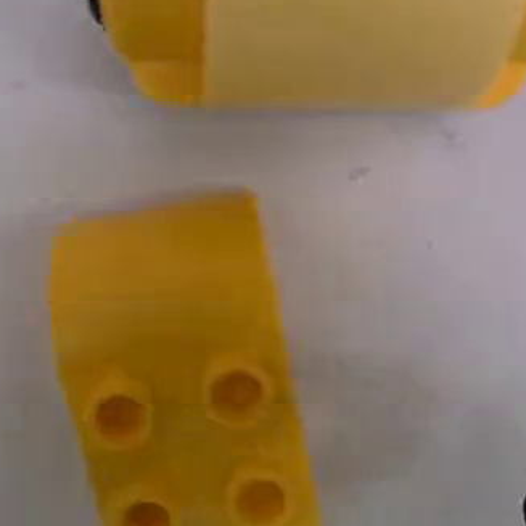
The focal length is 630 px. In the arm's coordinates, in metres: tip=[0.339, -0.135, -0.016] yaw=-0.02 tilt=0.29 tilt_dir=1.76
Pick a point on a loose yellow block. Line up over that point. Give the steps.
Loose yellow block: at (182, 385)
Going straight down, the gripper lands at: (222, 483)
Offset right in the picture ≈ -0.004 m
Offset up in the picture ≈ 0.018 m
Picture right, in the arm's axes = (cos(yaw), sin(yaw)) = (cos(-0.02), sin(-0.02)) = (1.000, -0.020)
Picture up, in the arm's axes = (-sin(yaw), cos(yaw)) = (0.020, 1.000)
Move = offset right × picture right + offset up × picture up = -0.004 × (1.000, -0.020) + 0.018 × (0.020, 1.000) = (-0.004, 0.018) m
Target = tip + move = (0.339, -0.135) + (-0.004, 0.018) = (0.335, -0.117) m
Distance to move = √((-0.004)² + 0.018²) = 0.018 m
Already lined up (within 0.02 m)? 0.018 < 0.02, so yes
